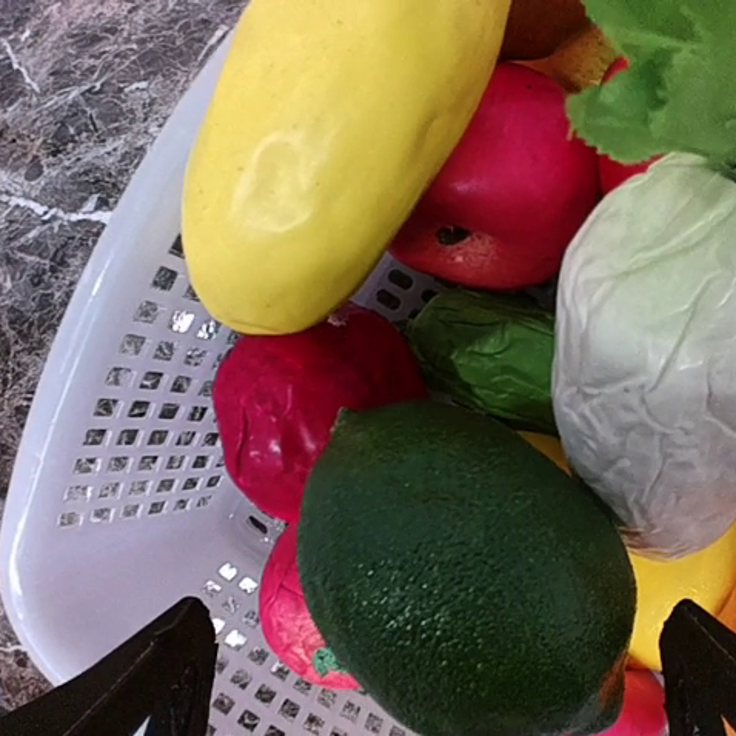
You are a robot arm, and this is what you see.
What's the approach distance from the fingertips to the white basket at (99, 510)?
1.9 in.
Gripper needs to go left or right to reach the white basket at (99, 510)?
Left.
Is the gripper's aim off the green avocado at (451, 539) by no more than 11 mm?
No.
